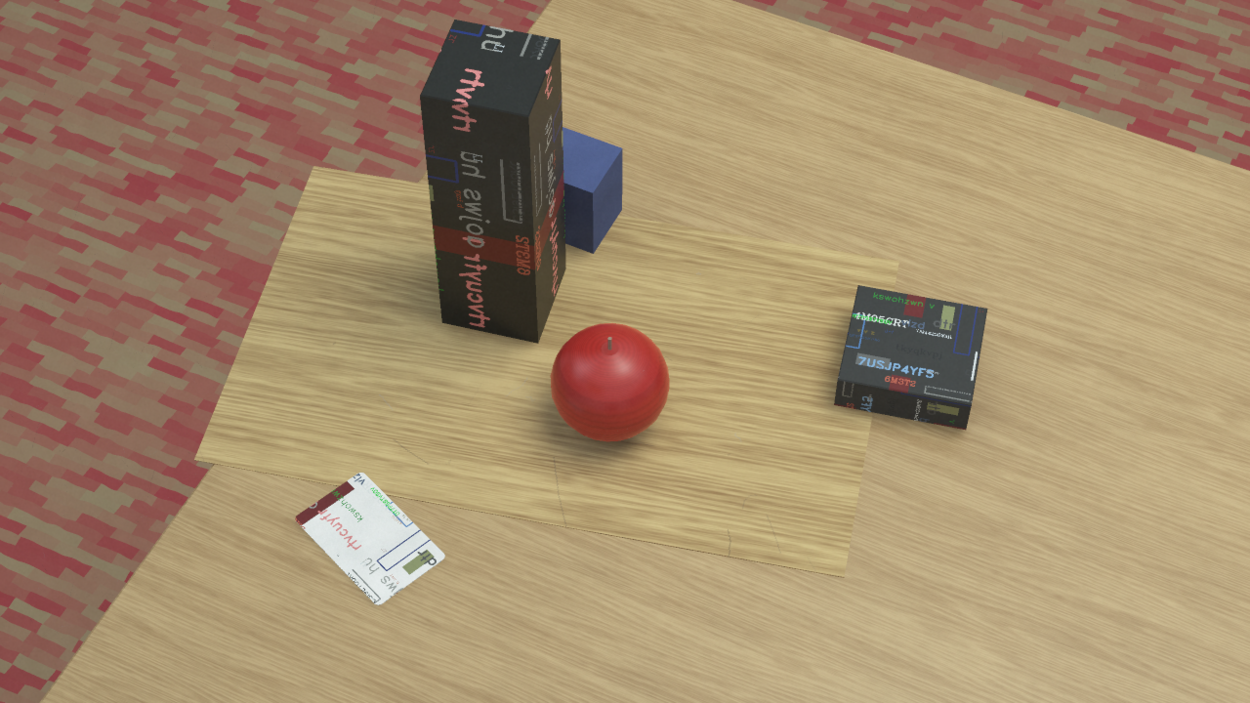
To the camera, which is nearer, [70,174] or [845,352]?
[845,352]

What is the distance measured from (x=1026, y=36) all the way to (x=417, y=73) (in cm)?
81.8

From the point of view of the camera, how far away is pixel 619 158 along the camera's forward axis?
1464mm

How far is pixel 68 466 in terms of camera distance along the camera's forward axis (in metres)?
2.465

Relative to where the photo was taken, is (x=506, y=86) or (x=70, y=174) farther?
(x=70, y=174)

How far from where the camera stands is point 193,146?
2.771 meters

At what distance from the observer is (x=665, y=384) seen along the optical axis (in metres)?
1.361

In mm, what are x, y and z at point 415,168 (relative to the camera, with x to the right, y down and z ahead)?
(-267, -233, 2750)

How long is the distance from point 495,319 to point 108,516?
1.129m

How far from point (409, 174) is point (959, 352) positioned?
4.757 ft

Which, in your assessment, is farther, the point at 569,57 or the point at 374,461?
the point at 569,57

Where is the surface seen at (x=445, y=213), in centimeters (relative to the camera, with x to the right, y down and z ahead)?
(-11.2, -8.7, 135.6)

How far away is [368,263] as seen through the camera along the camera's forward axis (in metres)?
1.480

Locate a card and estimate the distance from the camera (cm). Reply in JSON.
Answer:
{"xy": [369, 538], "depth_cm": 134.1}

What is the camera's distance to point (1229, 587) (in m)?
1.325

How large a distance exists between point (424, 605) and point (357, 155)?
4.990ft

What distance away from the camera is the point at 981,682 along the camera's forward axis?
1.284m

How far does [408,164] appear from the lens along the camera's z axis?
2.754 meters
